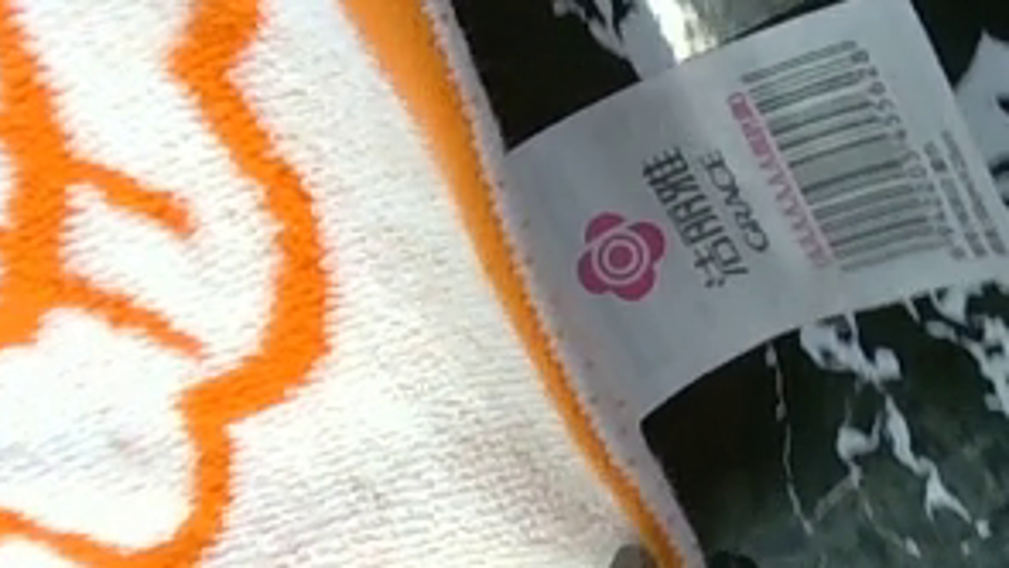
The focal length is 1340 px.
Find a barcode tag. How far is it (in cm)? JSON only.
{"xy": [788, 183], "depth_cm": 13.0}
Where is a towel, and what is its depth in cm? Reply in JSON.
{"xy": [97, 398], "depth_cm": 16.4}
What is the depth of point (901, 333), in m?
0.137
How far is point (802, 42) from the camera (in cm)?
12.1
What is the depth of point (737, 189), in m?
0.132
